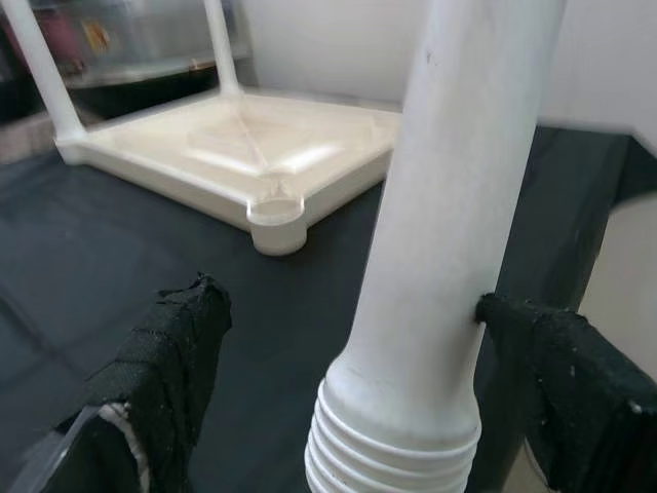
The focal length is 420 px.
**From this vantage point, how far off is the surface at x=273, y=162 (millimetres)?**
565 millimetres

**What is the Euclidean distance between the surface at x=395, y=384 and the surface at x=194, y=200 (millimetres)?**
450 millimetres

**what is distance of the surface at x=395, y=384 to the camera
Give it in millimetres.**
119 millimetres

**Could you estimate how far the surface at x=174, y=377 is from the camera (millimetres)?**
71 millimetres

